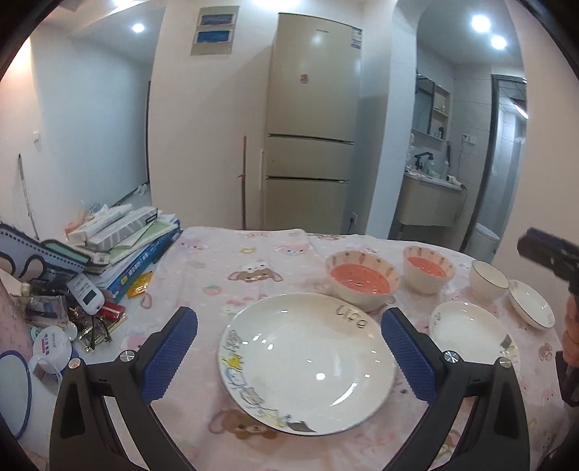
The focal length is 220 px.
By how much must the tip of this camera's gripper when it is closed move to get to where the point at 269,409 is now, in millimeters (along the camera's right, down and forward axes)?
(-20, 127, 44)

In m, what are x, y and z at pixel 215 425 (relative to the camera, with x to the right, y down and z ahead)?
(-0.072, 0.178, 0.156)

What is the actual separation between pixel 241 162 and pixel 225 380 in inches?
63.83

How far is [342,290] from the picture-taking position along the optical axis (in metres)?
0.295

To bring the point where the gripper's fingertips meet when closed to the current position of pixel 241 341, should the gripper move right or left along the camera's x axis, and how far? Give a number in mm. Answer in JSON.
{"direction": "left", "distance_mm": 57}

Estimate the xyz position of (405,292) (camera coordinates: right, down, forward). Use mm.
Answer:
(214, 89, 364)

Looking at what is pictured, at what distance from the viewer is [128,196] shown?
291.0 cm

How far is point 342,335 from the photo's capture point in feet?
0.933

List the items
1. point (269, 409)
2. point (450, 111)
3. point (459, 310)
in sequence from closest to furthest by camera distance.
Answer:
point (269, 409) < point (459, 310) < point (450, 111)

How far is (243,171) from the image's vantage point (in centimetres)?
144.1

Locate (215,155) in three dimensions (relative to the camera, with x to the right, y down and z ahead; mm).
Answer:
(-562, -675, 1524)

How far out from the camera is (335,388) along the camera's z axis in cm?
21.1

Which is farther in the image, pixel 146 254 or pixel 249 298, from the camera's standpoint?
pixel 146 254

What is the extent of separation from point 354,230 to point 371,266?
1.466 meters

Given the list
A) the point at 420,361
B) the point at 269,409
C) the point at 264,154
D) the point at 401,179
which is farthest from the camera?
the point at 401,179

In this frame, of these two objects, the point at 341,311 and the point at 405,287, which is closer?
the point at 341,311

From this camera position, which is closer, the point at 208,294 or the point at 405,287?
the point at 208,294

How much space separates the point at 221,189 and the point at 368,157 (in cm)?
115.8

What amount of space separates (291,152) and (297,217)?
40.3 cm

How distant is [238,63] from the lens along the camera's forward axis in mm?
1220

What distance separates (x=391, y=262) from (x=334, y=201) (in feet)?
3.105

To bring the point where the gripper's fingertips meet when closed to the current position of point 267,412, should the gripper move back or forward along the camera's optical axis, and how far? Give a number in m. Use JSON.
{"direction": "forward", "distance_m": 0.037}

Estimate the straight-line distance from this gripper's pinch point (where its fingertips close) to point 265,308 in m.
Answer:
0.173

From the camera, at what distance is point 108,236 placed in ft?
1.037

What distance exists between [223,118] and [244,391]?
169.1 cm

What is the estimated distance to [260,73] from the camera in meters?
1.292

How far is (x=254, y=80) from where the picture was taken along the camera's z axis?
1.312m
